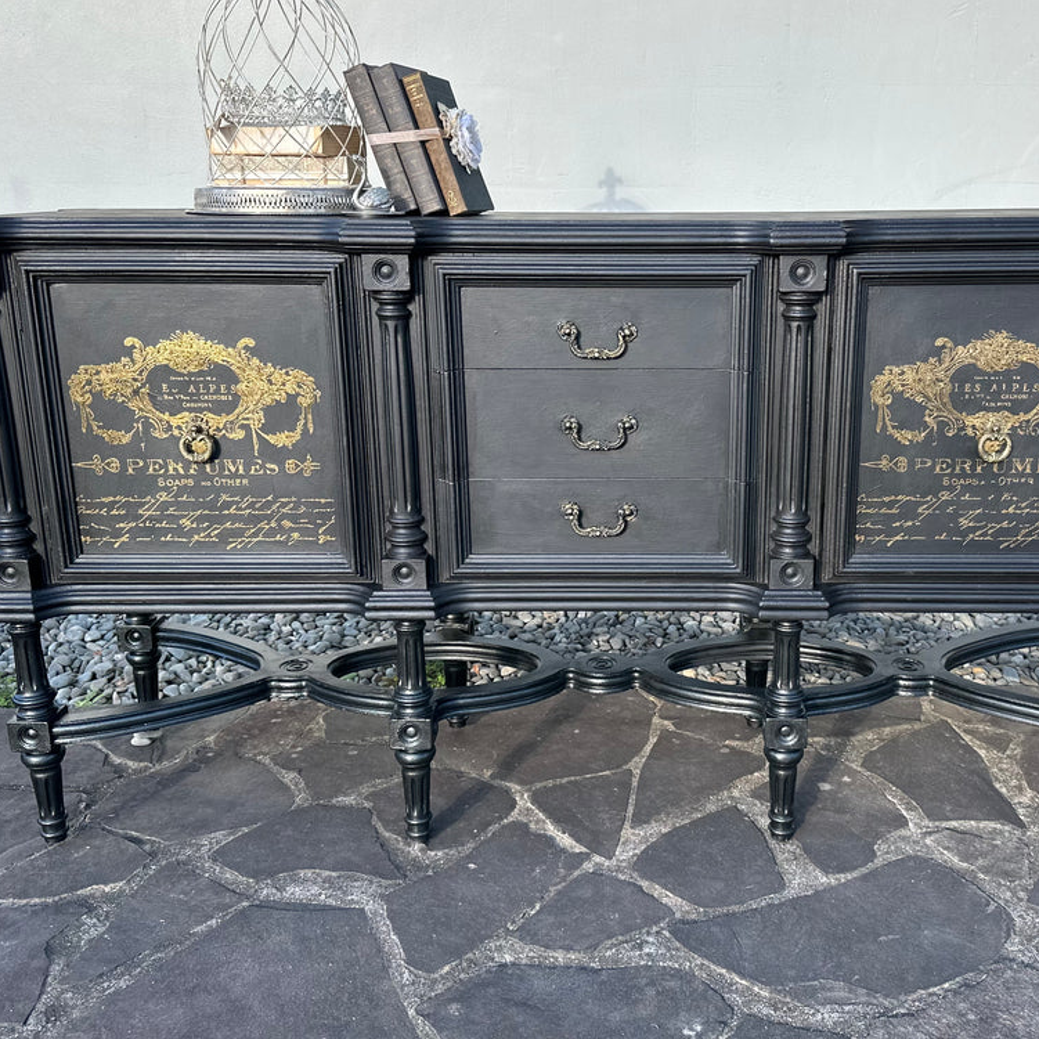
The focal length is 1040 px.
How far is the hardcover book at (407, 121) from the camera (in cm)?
232.8
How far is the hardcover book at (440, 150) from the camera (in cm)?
234.8
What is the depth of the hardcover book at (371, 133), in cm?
234.2
